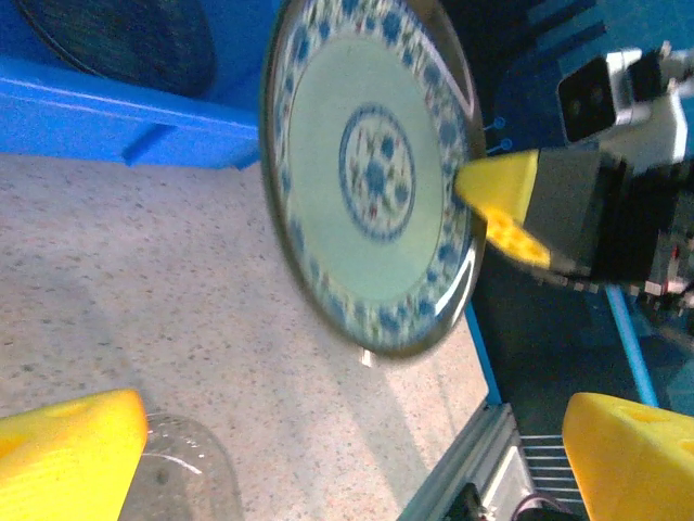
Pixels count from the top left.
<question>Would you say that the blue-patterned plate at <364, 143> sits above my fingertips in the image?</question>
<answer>yes</answer>
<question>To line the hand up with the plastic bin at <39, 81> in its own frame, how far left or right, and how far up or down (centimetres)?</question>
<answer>left: 12.9; up: 6.0</answer>
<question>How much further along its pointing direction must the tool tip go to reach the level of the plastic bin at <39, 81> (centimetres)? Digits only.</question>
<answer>11.5</answer>
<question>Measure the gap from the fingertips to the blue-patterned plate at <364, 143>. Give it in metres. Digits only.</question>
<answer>0.108</answer>
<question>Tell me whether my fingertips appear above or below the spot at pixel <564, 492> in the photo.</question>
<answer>above</answer>
